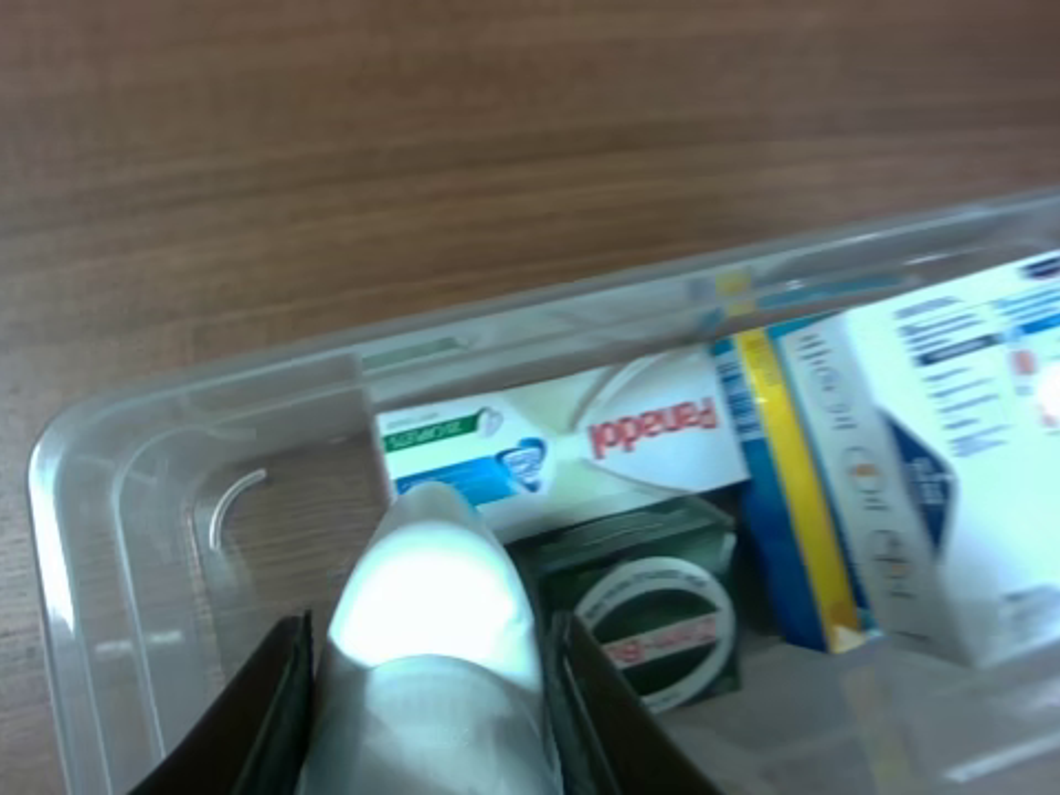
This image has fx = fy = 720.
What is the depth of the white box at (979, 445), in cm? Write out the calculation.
Real size ≈ 10.5 cm
Edges: (925, 289), (1048, 643)
Size in pixels = √((1048 − 925)² + (643 − 289)²) = 375 px
Depth = focal length × real size / size in pixels = 720 × 10.5 / 375 = 20.2 cm
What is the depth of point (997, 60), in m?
0.33
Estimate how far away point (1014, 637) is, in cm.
19.7
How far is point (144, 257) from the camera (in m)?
0.26
